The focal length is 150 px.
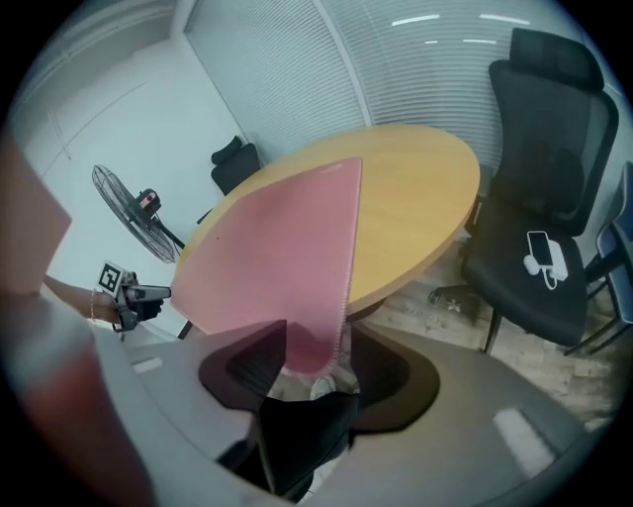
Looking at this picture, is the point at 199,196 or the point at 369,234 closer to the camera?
the point at 369,234

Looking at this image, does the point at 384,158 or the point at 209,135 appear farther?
the point at 209,135

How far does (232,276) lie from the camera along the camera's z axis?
0.189 m

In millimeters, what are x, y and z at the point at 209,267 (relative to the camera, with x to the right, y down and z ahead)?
(-204, 34, 239)

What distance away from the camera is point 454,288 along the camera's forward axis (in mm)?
588

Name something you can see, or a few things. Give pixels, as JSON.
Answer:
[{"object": "phone", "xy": [543, 253]}]

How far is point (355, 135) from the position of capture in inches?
20.98

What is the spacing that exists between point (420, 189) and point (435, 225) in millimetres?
71

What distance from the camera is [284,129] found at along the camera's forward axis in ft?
2.921

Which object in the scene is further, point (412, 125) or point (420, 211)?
point (412, 125)

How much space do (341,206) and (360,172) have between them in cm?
10.8

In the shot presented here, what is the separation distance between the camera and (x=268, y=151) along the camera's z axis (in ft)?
3.744

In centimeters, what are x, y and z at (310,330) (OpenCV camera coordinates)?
(-0.7, 6.1, 10.4)

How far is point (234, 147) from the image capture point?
1.130 metres

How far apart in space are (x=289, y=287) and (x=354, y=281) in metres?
0.062

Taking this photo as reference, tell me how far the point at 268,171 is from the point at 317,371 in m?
0.760

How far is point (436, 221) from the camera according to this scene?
0.125 metres

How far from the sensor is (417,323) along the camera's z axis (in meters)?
0.645
